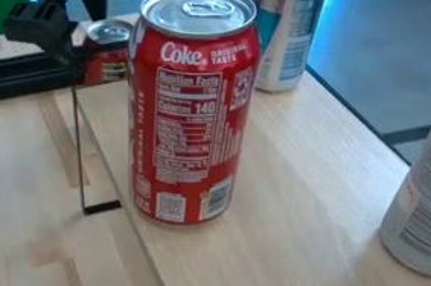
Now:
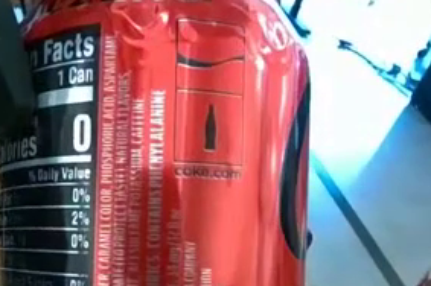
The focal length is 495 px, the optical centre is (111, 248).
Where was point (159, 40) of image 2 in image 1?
out of view
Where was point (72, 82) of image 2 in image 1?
out of view
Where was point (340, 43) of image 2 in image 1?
out of view
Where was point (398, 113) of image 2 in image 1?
out of view
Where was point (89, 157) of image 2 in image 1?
out of view
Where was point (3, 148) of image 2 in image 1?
moved
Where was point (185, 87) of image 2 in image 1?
out of view
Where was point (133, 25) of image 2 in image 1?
out of view
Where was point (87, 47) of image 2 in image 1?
out of view
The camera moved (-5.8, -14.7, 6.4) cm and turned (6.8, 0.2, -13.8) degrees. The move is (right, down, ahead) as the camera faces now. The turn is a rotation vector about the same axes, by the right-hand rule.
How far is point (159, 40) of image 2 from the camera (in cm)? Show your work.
In image 1: out of view, so can't triangulate
Depth ≈ 7.8 cm
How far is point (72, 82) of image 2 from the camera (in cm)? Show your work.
In image 1: out of view, so can't triangulate
Depth ≈ 8.1 cm
